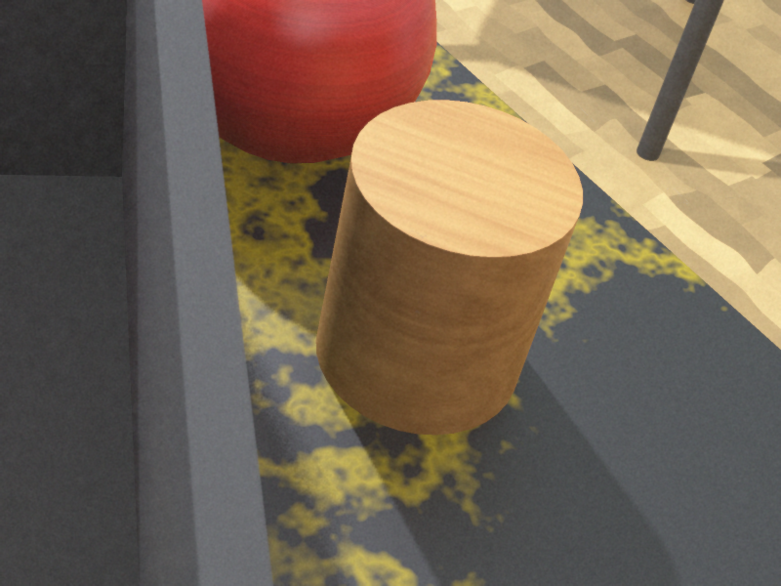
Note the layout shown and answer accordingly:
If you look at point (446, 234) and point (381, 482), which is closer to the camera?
point (446, 234)

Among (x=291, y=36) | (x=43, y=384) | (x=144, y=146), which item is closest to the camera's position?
(x=144, y=146)

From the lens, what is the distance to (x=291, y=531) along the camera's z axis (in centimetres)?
28.0

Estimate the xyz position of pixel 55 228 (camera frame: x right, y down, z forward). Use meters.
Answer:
(-0.086, -0.017, 0.327)

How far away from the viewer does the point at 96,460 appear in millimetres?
280

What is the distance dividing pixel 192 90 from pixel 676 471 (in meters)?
0.173

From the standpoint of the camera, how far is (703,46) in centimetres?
139.5

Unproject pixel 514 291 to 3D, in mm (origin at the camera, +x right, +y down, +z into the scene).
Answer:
(27, 0, 274)

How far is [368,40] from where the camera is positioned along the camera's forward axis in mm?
321

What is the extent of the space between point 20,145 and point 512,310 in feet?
0.457

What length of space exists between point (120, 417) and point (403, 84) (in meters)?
0.114

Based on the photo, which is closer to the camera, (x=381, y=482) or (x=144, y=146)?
(x=144, y=146)

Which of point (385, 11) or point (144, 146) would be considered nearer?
point (144, 146)

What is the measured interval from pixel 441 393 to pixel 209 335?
0.144 metres

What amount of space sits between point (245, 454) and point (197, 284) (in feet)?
0.088

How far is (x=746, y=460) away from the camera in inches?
12.47

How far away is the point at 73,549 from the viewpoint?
0.867 ft

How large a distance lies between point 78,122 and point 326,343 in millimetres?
89

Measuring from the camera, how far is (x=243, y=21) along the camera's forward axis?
12.46 inches

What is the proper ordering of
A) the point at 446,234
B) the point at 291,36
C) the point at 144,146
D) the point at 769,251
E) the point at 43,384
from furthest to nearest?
the point at 769,251 → the point at 291,36 → the point at 43,384 → the point at 446,234 → the point at 144,146

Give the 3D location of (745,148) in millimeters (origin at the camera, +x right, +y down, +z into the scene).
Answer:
(430, -175, 1555)

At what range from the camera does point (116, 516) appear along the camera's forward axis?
27.2 centimetres

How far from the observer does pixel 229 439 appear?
0.476 feet
